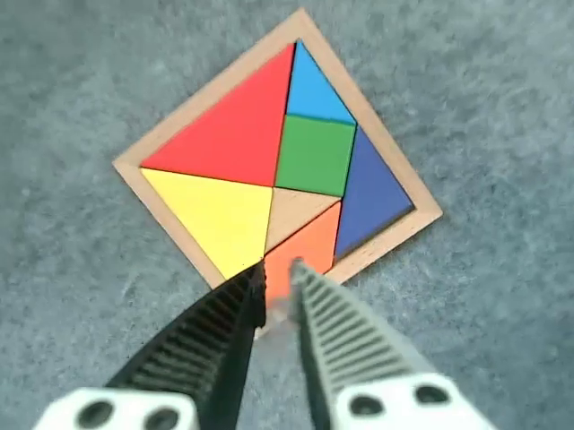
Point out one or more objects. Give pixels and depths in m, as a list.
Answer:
- light blue triangle [314,90]: 0.194 m
- green square [316,155]: 0.199 m
- yellow triangle [220,216]: 0.208 m
- tan triangle [296,210]: 0.206 m
- square wooden tray [213,95]: 0.199 m

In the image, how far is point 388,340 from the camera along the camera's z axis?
0.090 metres

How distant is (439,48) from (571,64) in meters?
0.063

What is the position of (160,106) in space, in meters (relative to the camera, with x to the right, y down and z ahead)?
(-0.064, -0.056, 0.207)

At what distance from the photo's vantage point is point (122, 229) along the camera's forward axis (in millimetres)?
219

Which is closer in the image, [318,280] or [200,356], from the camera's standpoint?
[200,356]

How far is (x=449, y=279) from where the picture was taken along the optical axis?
0.703 ft

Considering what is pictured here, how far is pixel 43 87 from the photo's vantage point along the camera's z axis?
0.682 feet

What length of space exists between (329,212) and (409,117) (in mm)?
61

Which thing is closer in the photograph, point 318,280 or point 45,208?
point 318,280

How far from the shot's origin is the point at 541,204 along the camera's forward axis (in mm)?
205

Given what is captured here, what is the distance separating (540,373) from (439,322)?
0.062 metres

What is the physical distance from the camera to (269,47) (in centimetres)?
19.5

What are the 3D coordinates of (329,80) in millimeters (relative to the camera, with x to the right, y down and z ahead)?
(20, -64, 192)

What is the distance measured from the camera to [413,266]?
21.5cm

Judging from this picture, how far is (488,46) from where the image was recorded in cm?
19.2

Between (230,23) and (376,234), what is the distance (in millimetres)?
127
